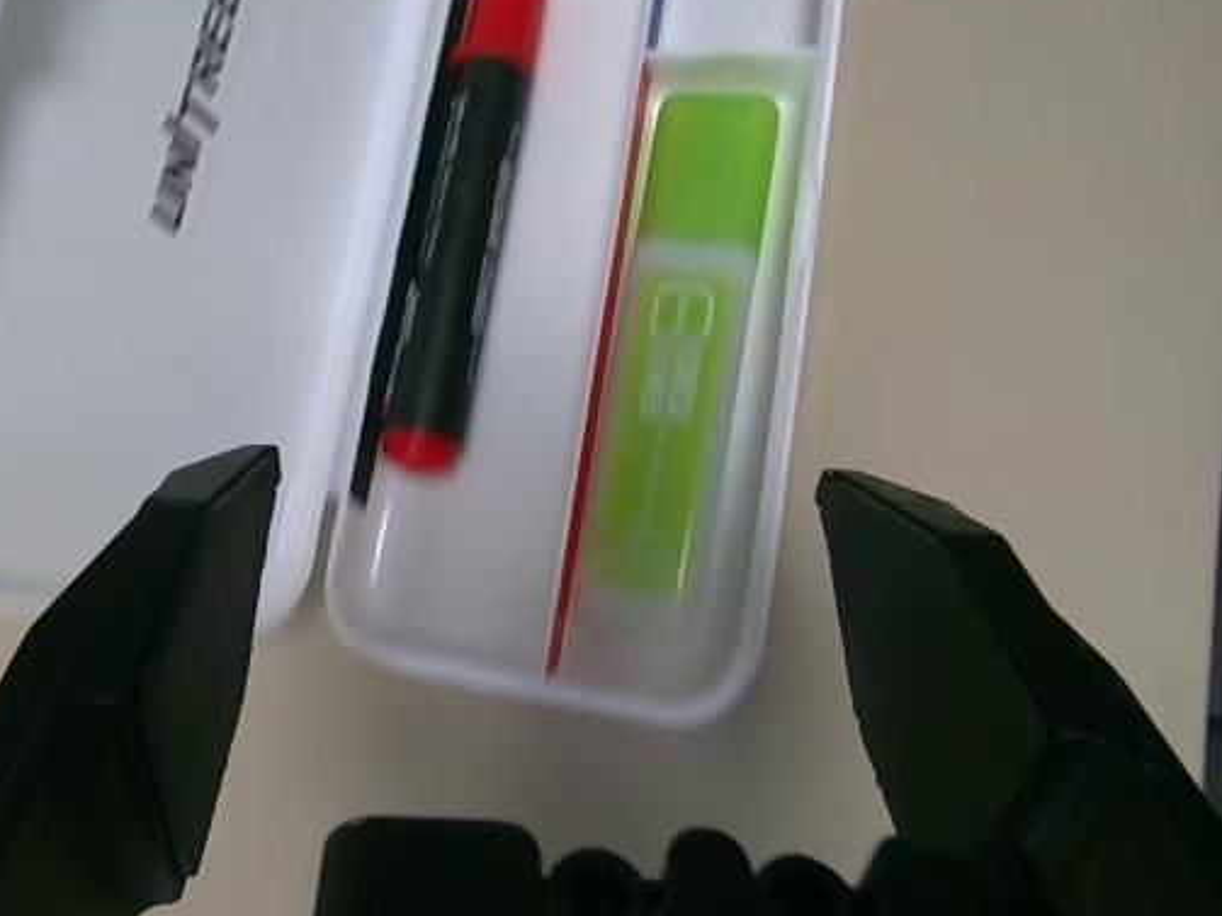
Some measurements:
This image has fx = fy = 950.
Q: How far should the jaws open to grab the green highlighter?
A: roughly 0.024 meters
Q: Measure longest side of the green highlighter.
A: roughly 0.108 meters
